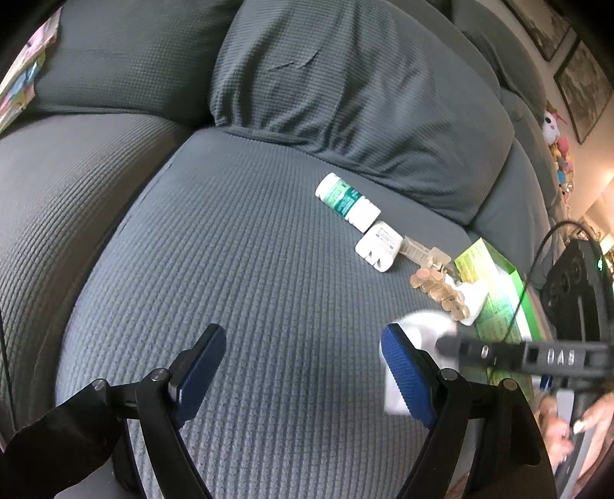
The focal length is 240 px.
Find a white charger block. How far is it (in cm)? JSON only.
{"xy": [378, 248], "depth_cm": 25.9}
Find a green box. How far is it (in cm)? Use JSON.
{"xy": [495, 292], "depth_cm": 27.1}
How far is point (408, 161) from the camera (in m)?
0.387
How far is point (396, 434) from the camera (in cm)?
15.4
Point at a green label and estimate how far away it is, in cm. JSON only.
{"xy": [346, 202], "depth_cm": 28.1}
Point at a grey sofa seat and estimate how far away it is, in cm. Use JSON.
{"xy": [250, 269], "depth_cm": 20.5}
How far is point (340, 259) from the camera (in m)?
0.255
